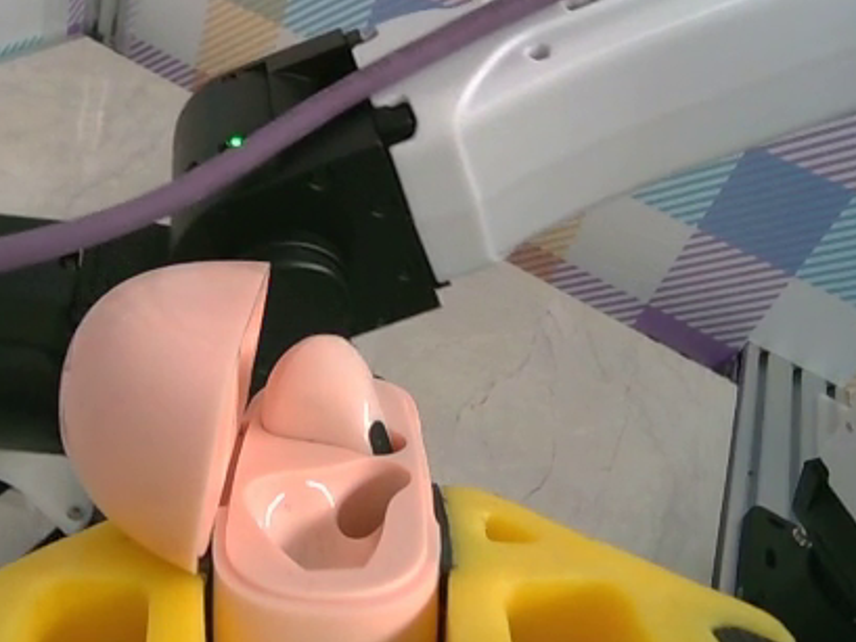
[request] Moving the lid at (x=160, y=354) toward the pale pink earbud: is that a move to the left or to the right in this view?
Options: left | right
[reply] right
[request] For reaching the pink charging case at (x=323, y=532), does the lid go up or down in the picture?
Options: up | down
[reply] down
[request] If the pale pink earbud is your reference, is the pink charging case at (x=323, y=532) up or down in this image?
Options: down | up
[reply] down
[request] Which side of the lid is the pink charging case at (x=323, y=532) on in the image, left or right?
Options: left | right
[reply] right
